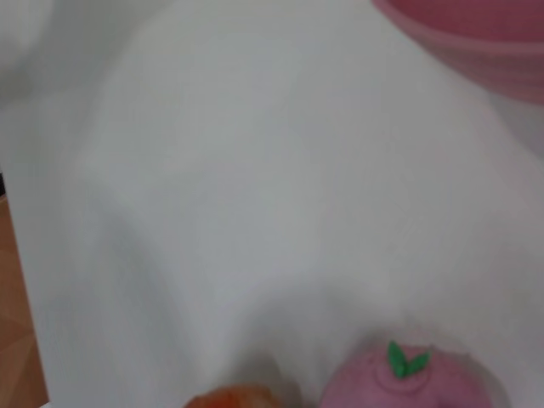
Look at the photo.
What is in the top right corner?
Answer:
Part of a pink bowl
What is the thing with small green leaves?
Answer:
It looks like a pink toy fruit.
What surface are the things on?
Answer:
They are on a plain white surface, like a tabletop.
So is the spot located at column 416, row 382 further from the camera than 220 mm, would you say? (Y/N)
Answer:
N
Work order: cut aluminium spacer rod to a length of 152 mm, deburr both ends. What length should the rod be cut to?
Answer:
152 mm
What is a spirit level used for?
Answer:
It is used to check whether a surface is perfectly horizontal or vertical.
